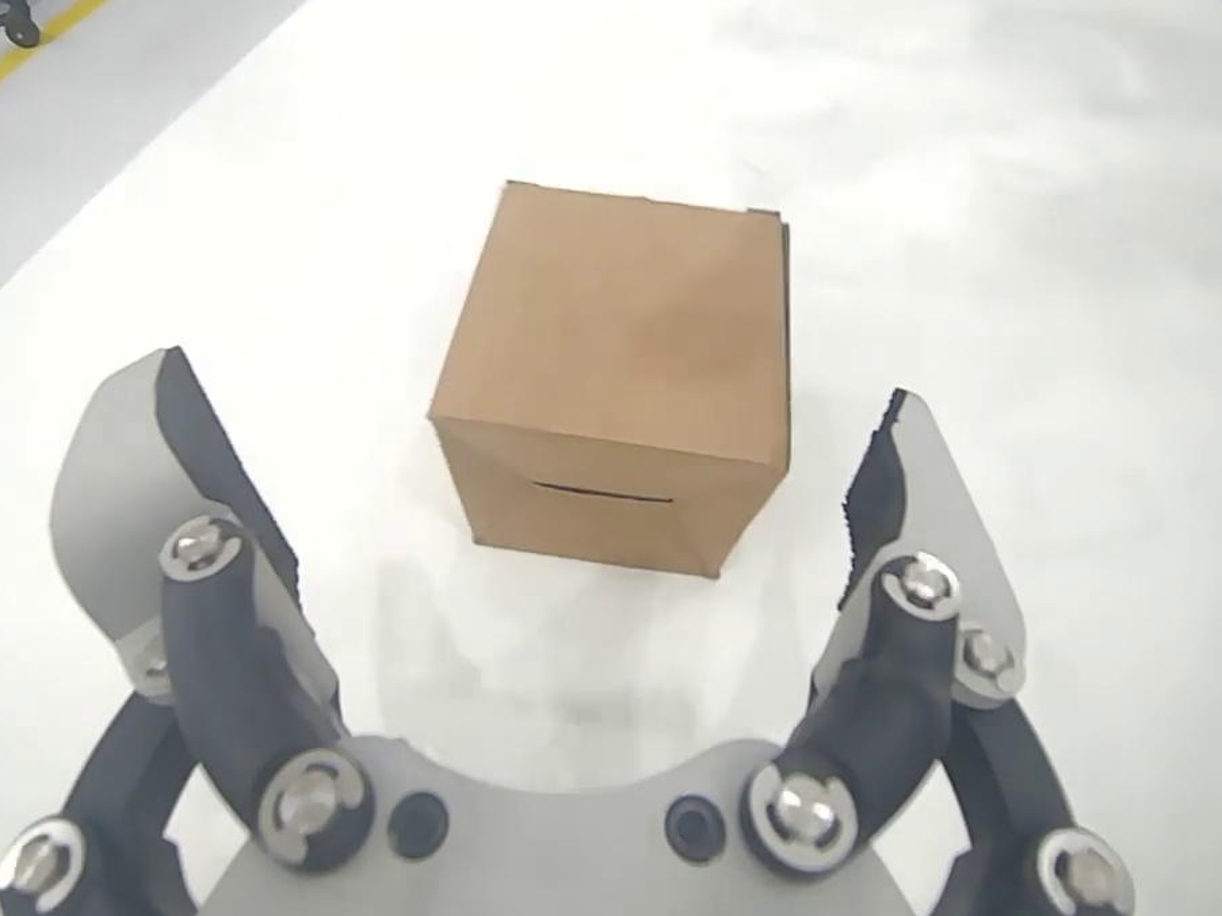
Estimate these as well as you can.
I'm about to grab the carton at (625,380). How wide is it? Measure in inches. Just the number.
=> 3
